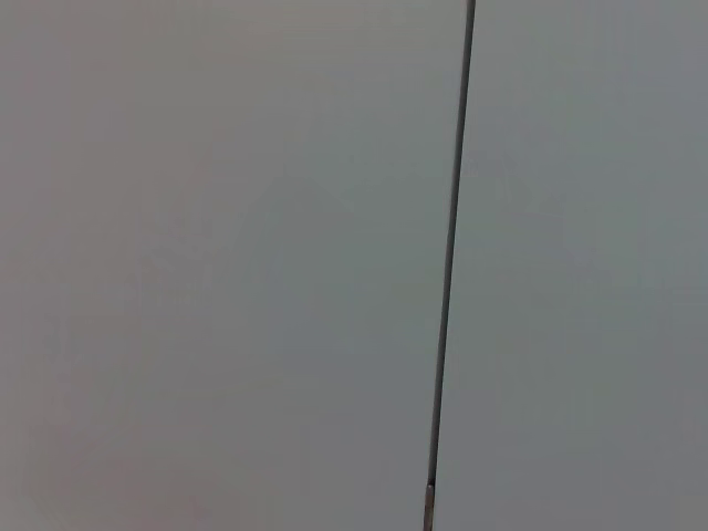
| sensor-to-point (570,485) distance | 35.7 cm. |
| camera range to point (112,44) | 43.5 cm. |
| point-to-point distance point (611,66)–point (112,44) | 30.4 cm. |
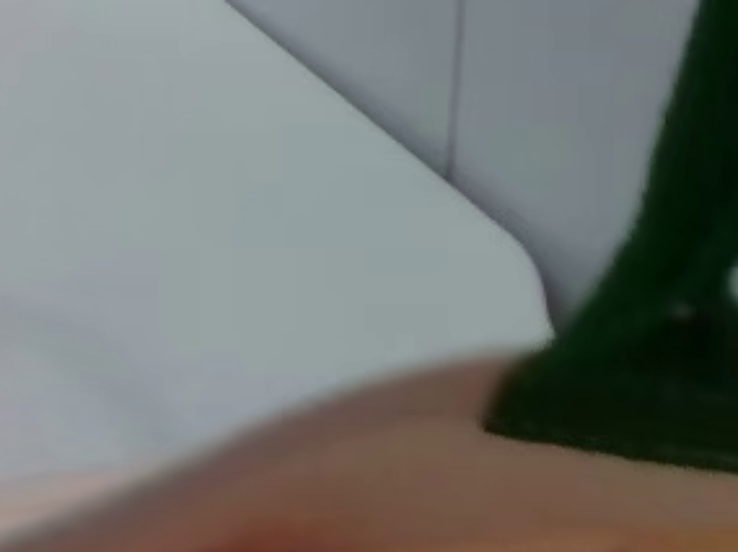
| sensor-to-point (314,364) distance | 47.9 cm. |
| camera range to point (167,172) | 55.8 cm. |
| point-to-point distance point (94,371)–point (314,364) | 6.7 cm. |
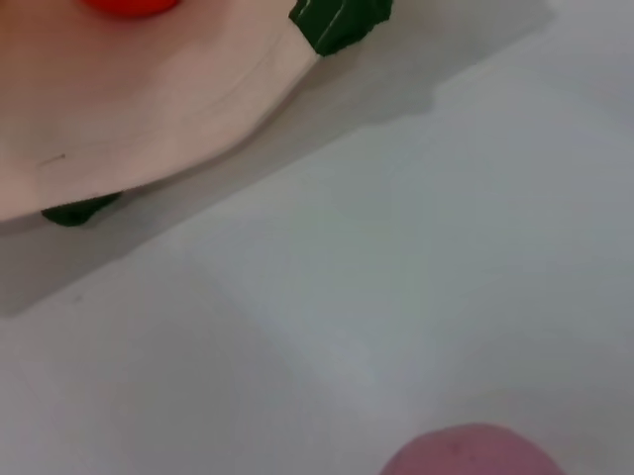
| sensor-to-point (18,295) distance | 29.0 cm. |
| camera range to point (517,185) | 24.7 cm. |
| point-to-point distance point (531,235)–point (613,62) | 8.6 cm. |
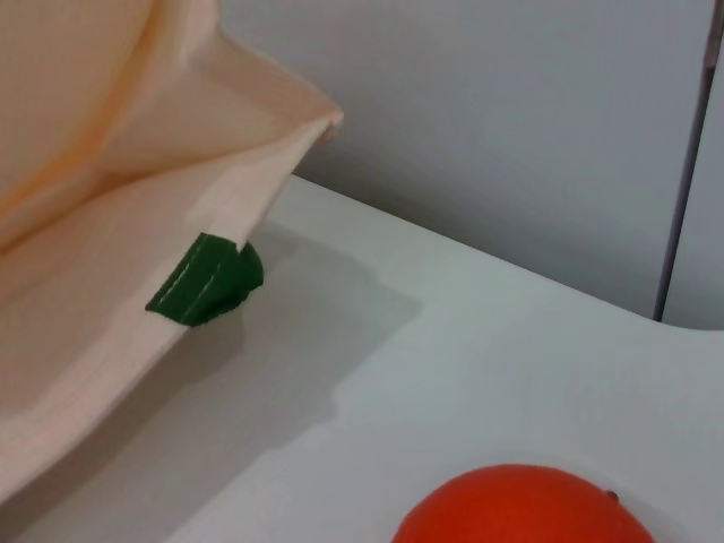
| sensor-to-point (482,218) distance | 39.9 cm. |
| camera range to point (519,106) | 34.0 cm. |
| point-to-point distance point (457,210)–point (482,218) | 1.7 cm. |
